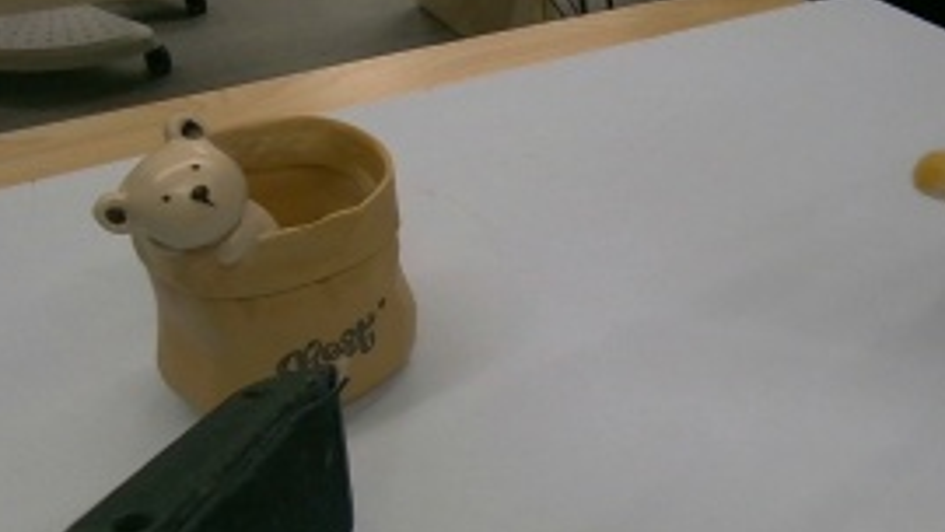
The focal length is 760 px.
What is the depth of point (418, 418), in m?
0.26
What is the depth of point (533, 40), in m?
0.55
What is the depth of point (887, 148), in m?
0.43
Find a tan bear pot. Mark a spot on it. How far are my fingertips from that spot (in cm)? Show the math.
Where the fingertips would meet: at (661, 400), depth ≈ 11.2 cm
Tan bear pot: at (306, 306), depth ≈ 22.5 cm
Ahead = object depth - fingertip depth = 22.5 - 11.2 = 11.3 cm
Right of the fingertips ≈ -9.4 cm
Down from the fingertips ≈ -2.1 cm
Straight-line distance = sqrt(ahead^2 + right^2 + down^2) = sqrt(11.3^2 + (-9.4)^2 + (-2.1)^2) = 14.8 cm
